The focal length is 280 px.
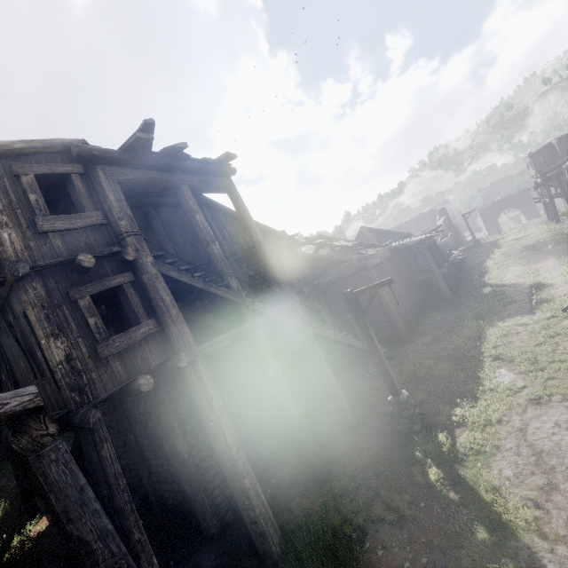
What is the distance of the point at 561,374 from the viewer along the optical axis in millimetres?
8180

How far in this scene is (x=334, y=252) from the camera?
1877 cm

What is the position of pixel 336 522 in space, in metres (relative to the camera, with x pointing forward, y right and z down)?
(6.60, 1.23, 5.54)

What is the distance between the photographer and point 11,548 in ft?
29.1

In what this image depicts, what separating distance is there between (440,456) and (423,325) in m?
11.7

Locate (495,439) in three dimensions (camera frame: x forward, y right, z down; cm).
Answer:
(703, 524, 385)

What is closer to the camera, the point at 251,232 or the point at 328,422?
the point at 251,232

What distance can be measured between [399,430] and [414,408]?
31.7 inches

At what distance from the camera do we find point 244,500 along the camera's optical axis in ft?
20.8

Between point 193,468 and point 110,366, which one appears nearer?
point 110,366

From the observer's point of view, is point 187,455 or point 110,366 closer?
point 110,366

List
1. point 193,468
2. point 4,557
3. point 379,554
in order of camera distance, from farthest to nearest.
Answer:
point 4,557, point 193,468, point 379,554

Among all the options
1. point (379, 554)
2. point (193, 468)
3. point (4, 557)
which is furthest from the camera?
point (4, 557)

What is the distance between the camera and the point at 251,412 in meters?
9.79

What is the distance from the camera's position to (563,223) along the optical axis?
27.8 metres

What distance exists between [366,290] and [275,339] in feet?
16.2

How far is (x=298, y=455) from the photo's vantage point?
9.78 metres

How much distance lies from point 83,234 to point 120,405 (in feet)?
19.5

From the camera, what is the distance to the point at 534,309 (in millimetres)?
13094

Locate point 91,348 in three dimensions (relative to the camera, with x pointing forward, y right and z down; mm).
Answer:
(5555, -3758, 1258)

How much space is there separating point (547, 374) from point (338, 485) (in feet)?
22.7

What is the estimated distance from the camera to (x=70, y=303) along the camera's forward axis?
18.4 ft

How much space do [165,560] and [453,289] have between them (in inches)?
843
